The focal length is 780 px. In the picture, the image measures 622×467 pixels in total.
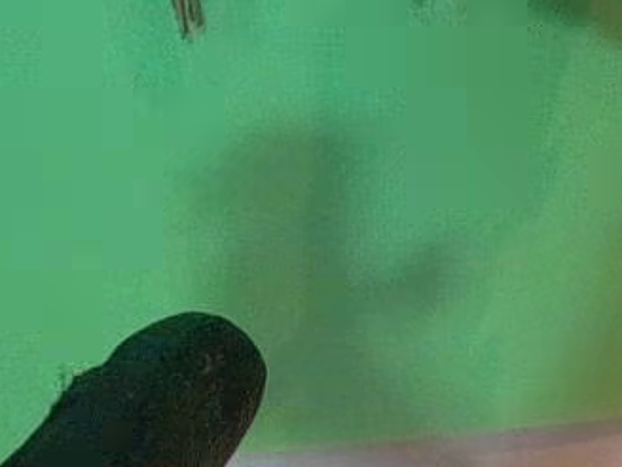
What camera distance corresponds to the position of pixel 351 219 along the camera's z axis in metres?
0.32

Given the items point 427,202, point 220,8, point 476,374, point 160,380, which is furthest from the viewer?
point 476,374

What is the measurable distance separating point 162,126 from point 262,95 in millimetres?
38

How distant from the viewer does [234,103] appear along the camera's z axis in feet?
0.95

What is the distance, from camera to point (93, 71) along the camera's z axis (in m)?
0.28

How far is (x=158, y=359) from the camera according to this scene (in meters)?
0.09

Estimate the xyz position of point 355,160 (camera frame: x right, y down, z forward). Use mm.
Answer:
(18, -28, 303)

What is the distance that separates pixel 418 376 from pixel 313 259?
0.279 feet

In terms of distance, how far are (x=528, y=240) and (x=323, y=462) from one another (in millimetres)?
161

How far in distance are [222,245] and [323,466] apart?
145 millimetres

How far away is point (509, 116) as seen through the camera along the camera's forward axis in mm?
295

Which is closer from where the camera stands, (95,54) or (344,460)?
(95,54)

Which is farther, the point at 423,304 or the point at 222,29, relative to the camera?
the point at 423,304

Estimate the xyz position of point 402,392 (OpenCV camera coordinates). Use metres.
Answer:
(0.045, 0.077, 0.369)

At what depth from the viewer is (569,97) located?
291 mm

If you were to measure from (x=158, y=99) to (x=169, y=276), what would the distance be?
7.6cm

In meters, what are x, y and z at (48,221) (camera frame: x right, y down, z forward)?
(-0.099, -0.004, 0.310)

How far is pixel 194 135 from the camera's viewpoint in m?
0.29

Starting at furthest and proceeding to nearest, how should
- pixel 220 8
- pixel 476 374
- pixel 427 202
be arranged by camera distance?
pixel 476 374 > pixel 427 202 > pixel 220 8

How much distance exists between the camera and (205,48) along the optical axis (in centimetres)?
27.8

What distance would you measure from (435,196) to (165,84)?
4.34 inches

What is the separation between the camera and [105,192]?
0.30m
